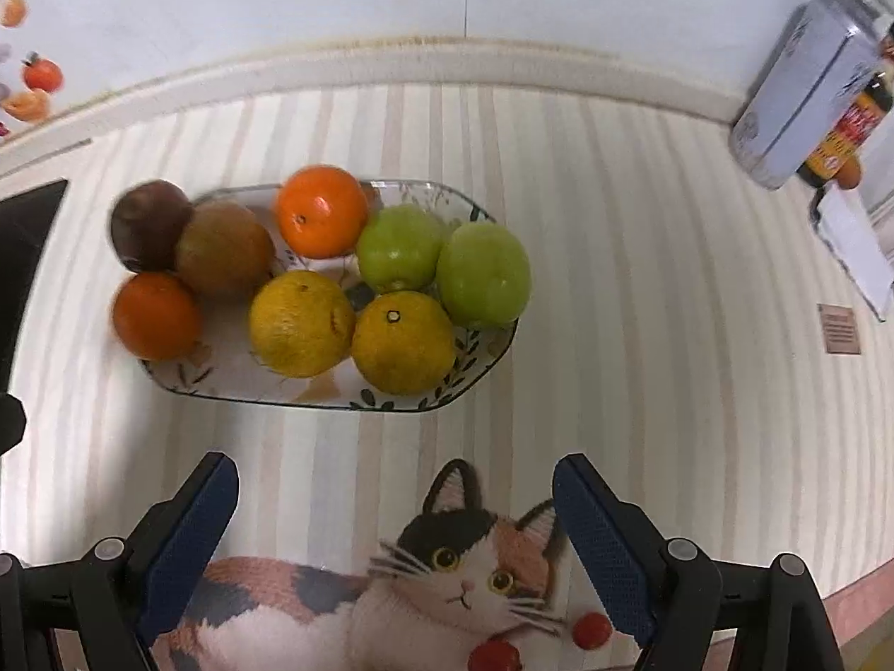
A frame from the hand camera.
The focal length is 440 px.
[INFO] the orange seen at x=319, y=204 width across: 6.0 cm
[INFO] the green fruit seen at x=485, y=265 est. width: 5.2 cm
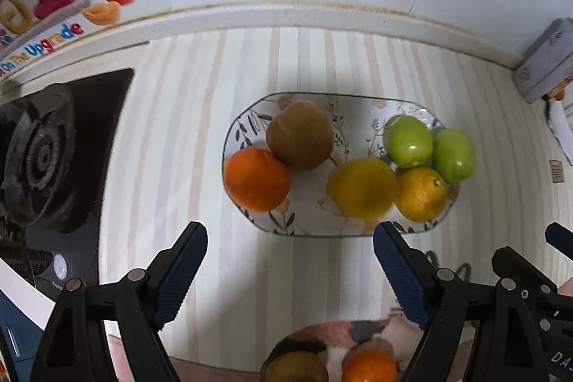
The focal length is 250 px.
[INFO] the brown fruit seen at x=299, y=134 width across: 6.3 cm
